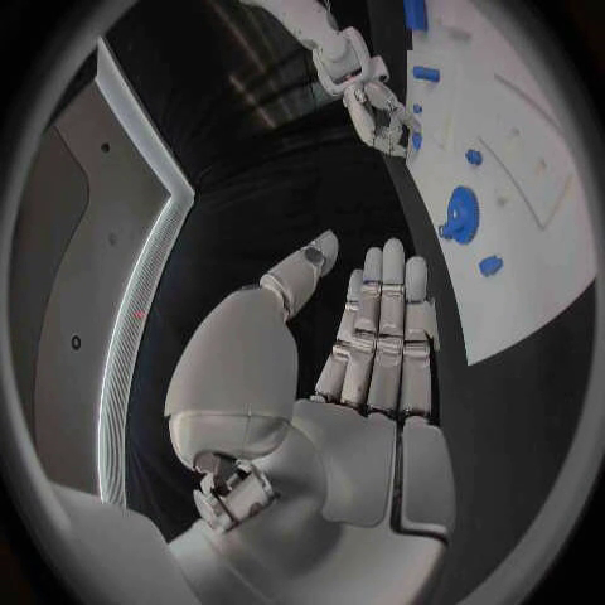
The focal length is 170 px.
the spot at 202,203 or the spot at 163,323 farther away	The spot at 202,203
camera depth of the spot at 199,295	0.97 metres
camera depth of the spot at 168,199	1.19 metres
